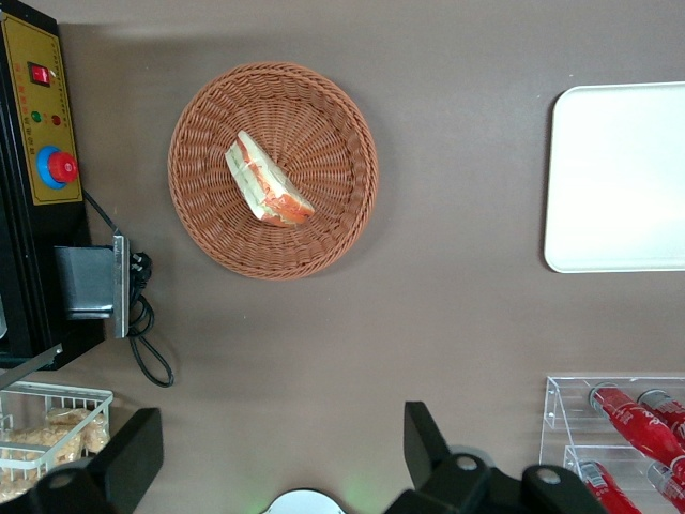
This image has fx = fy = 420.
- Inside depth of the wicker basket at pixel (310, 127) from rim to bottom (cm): 4.2
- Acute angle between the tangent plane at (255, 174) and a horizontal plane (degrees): 41
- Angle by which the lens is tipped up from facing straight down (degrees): 12
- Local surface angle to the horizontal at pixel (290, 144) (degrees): 2
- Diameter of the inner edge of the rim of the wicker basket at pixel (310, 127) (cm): 27.3
